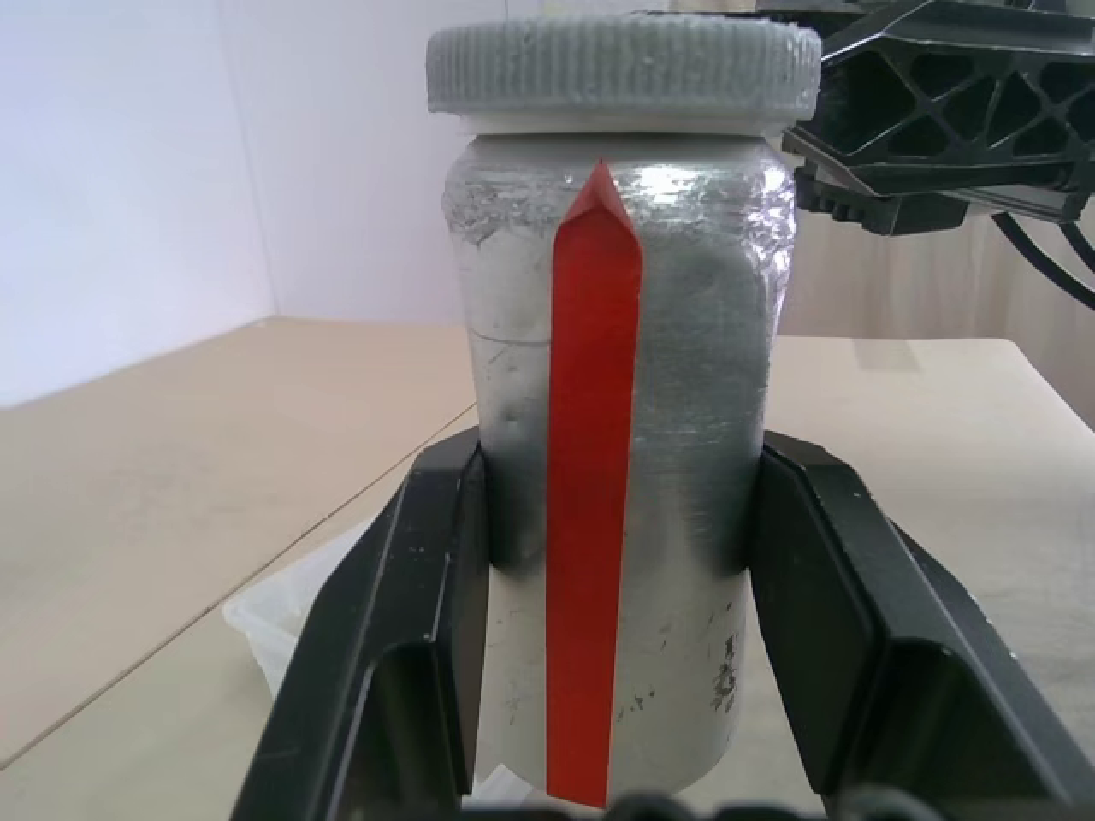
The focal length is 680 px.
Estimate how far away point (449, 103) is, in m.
0.07
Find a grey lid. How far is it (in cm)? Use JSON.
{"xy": [621, 65], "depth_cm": 6.4}
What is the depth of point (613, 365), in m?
0.07
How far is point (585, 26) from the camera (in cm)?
6.4
